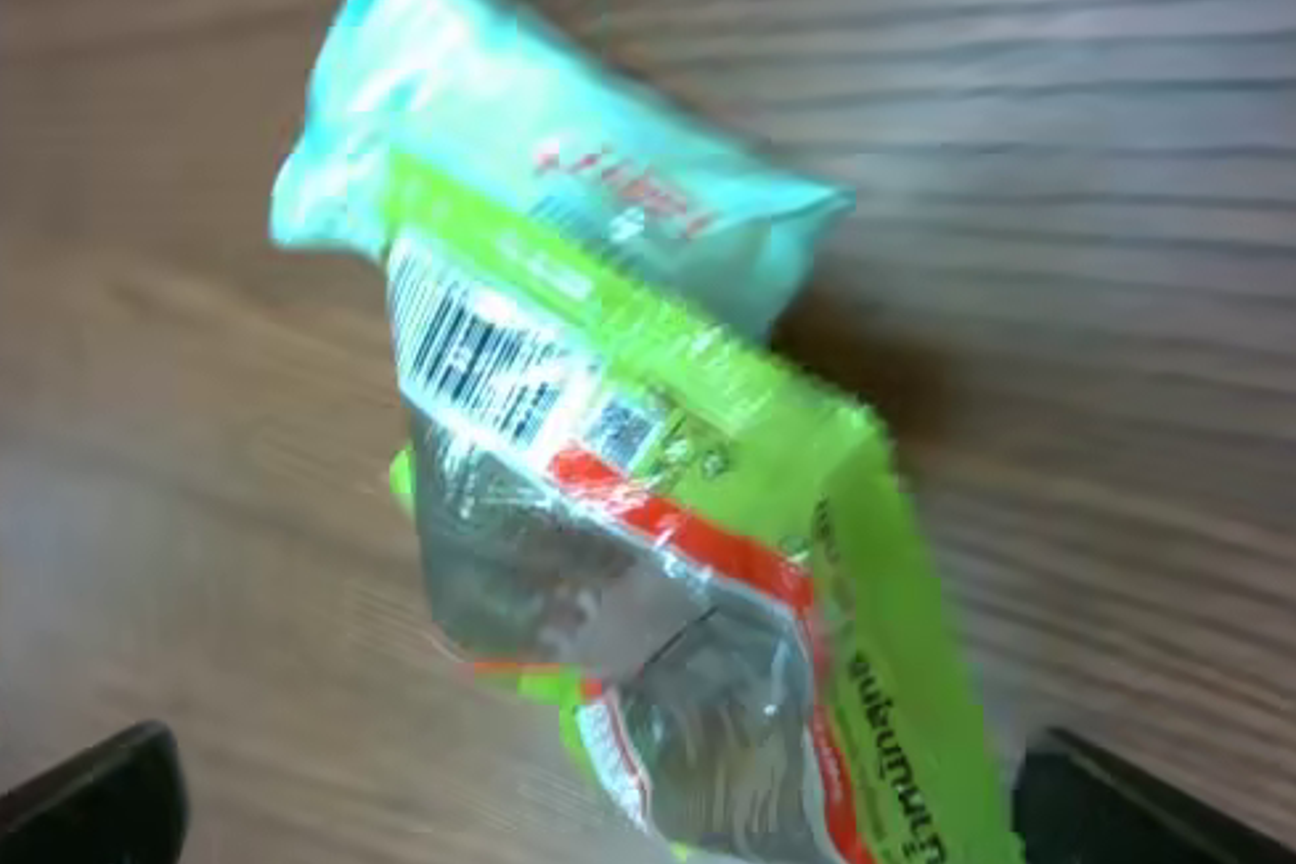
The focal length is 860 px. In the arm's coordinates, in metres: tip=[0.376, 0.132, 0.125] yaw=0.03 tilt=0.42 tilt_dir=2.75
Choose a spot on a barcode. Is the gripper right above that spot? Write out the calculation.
Barcode: at (481, 364)
Going straight down, the gripper lands at: (799, 470)
Gap right in the picture ~ -0.047 m
Gap up in the picture ~ 0.033 m
Picture right, in the arm's axes = (cos(yaw), sin(yaw)) = (cos(0.03), sin(0.03)) = (1.000, 0.030)
Picture up, in the arm's axes = (-sin(yaw), cos(yaw)) = (-0.030, 1.000)
Move = gap right * picture right + gap up * picture up = -0.047 * (1.000, 0.030) + 0.033 * (-0.030, 1.000) = (-0.048, 0.032) m
Goal = tip + move = (0.376, 0.132) + (-0.048, 0.032) = (0.328, 0.164) m
Length of the move = sqrt((-0.048)**2 + 0.032**2) = 0.058 m
Lined up (within 0.02 m)? 0.058 >= 0.02, so no
